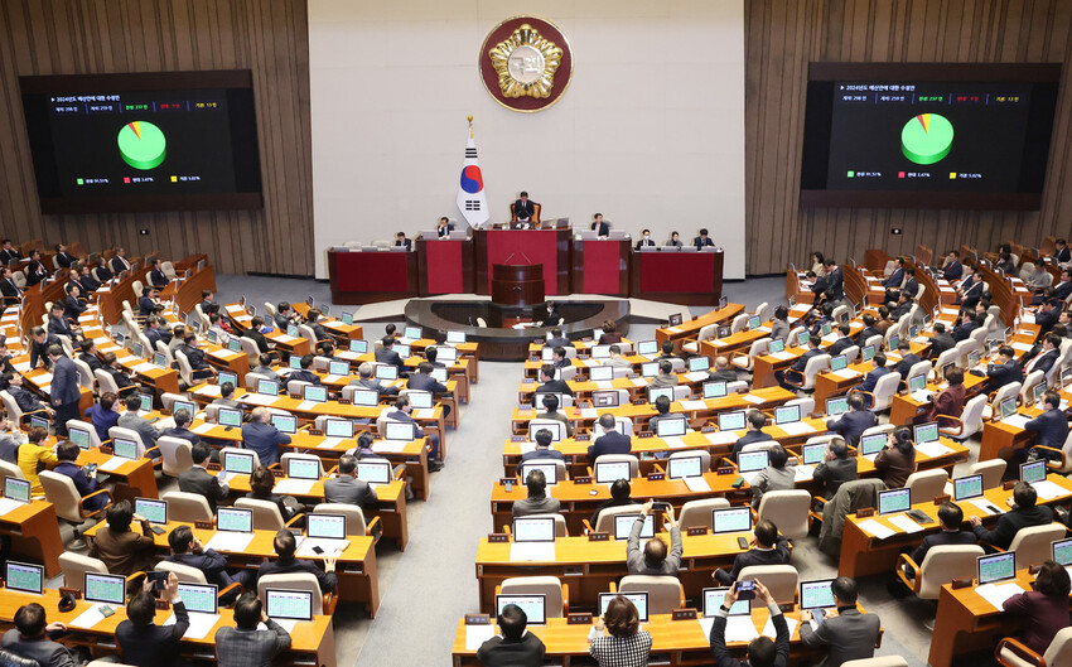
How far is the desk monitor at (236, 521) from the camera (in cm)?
693.4
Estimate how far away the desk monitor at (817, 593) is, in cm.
566.0
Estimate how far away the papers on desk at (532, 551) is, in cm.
658.6
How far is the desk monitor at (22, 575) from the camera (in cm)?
610.9
